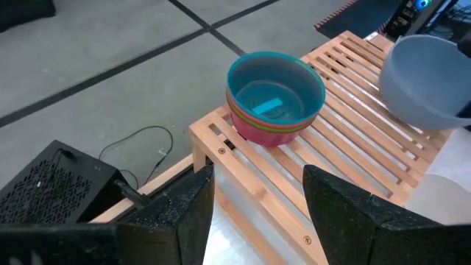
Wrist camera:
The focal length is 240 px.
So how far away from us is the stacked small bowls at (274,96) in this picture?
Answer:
33.3 centimeters.
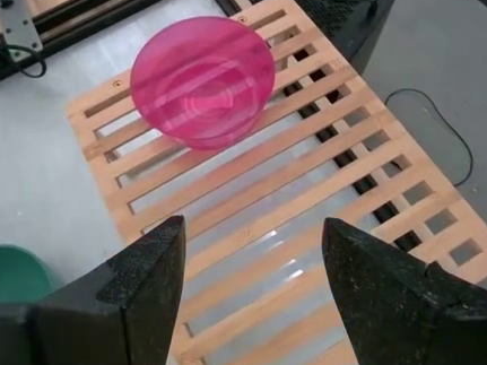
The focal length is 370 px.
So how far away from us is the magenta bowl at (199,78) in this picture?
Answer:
35.0 centimeters.
